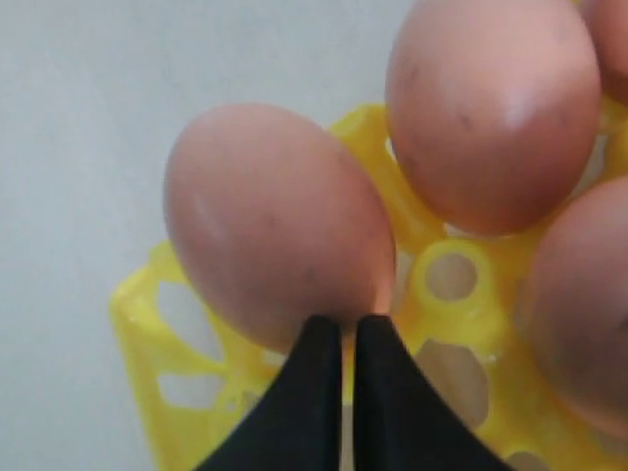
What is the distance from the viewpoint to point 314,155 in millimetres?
116

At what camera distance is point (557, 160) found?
0.116 metres

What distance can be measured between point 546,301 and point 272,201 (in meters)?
0.047

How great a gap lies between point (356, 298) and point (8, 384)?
5.69 inches

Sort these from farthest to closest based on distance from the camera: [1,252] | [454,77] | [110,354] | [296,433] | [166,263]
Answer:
[1,252] → [110,354] → [166,263] → [454,77] → [296,433]

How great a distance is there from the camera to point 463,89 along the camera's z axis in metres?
0.112

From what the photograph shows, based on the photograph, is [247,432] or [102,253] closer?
[247,432]

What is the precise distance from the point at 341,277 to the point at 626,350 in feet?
0.153

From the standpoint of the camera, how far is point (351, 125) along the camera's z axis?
0.460ft

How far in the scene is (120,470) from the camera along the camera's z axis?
7.42 inches

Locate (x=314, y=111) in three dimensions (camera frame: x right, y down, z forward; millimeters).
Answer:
(0, -41, 212)

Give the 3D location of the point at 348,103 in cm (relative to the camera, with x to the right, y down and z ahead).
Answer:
(1.1, -4.3, 20.8)

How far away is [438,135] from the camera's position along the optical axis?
0.118 m

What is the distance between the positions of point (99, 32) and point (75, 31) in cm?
1.3

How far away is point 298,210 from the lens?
0.112 m

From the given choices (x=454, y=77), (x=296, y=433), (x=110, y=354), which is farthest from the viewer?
(x=110, y=354)

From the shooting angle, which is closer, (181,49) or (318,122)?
(318,122)

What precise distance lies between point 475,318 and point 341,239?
0.029 metres

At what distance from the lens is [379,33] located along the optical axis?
0.705 ft

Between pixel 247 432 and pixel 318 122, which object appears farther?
pixel 318 122

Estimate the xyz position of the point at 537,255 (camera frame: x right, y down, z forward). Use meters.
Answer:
(0.036, 0.003, 0.104)

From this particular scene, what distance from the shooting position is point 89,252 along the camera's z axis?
222 mm

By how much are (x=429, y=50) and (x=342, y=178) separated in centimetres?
2.8
